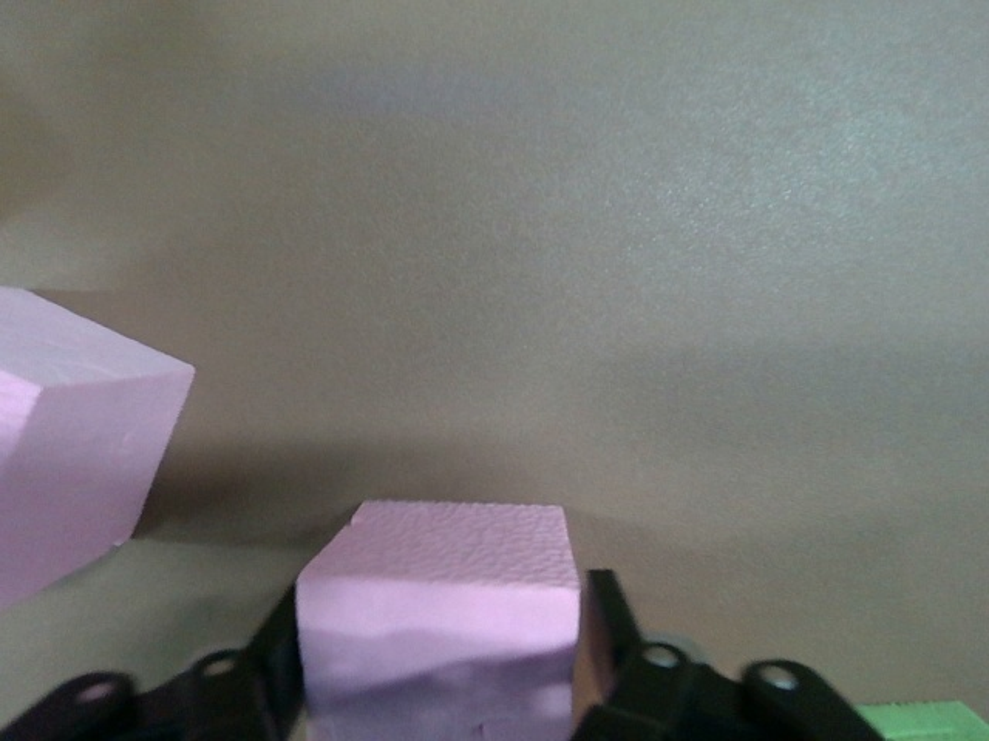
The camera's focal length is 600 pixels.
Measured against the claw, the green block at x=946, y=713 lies right.
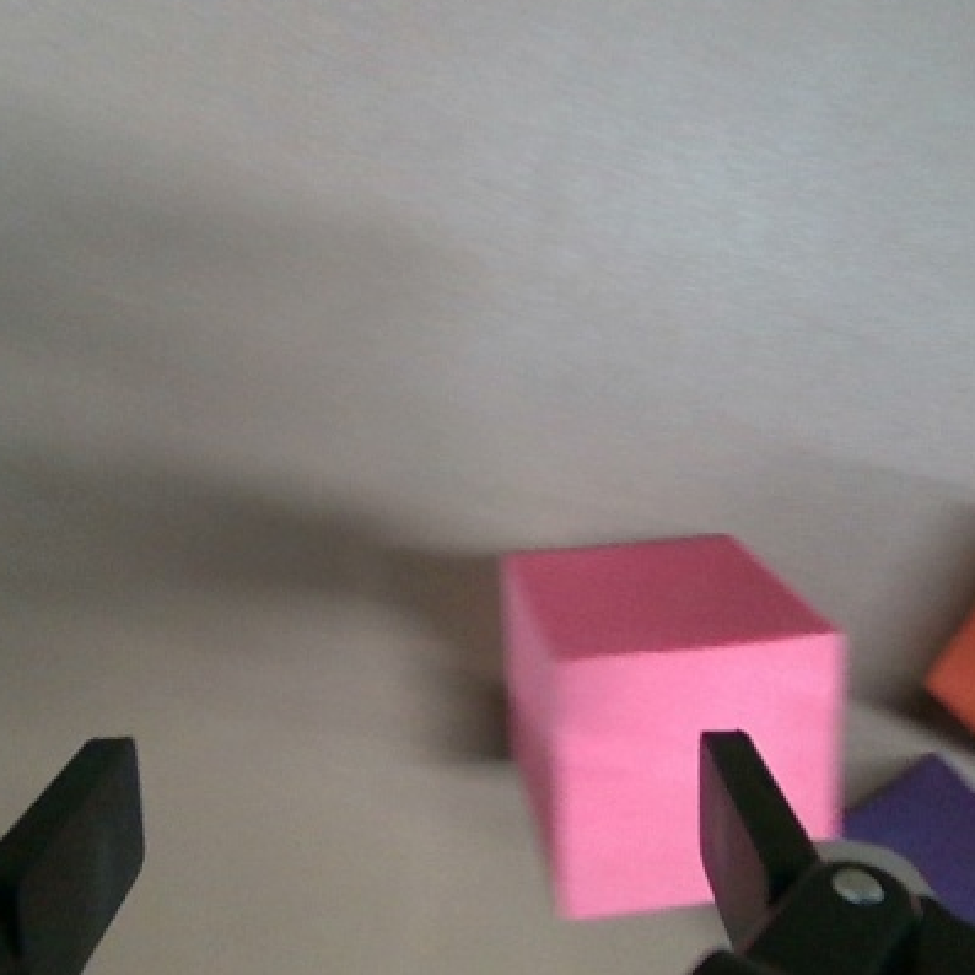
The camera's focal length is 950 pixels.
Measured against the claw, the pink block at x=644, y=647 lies right.
